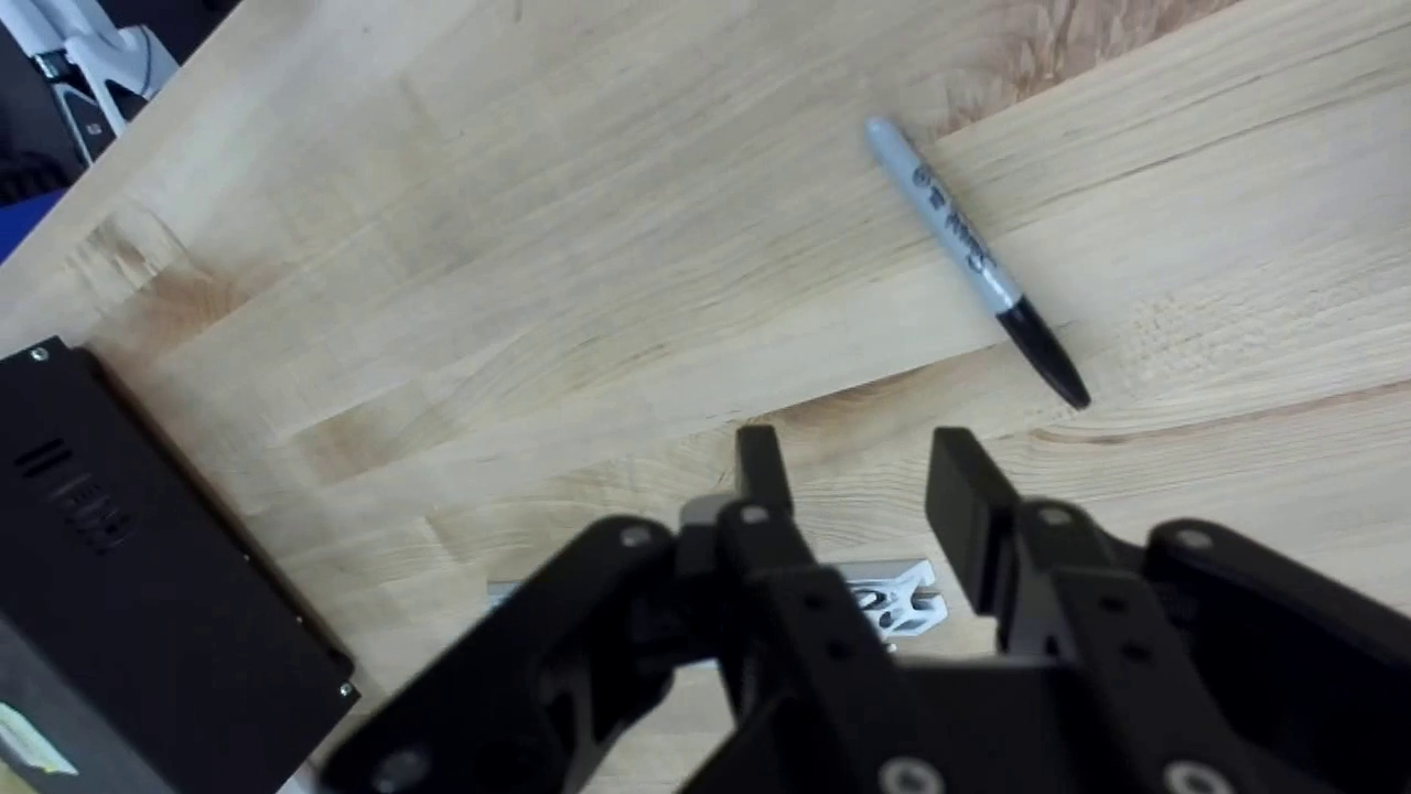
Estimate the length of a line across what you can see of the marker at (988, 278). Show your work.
True size: about 14.0 cm
Opposite edges: (869, 119), (1085, 406)
Size in pixels = sqrt((1085 - 869)^2 + (406 - 119)^2) = 359 px
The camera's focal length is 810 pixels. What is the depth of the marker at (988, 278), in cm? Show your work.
Depth = focal length * true size / size in pixels = 810 * 14.0 / 359 = 31.6 cm
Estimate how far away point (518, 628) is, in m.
0.099
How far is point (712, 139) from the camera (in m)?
0.327
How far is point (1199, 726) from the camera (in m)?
0.075
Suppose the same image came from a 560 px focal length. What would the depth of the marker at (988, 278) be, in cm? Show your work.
Depth = focal length * true size / size in pixels = 560 * 14.0 / 359 = 21.8 cm
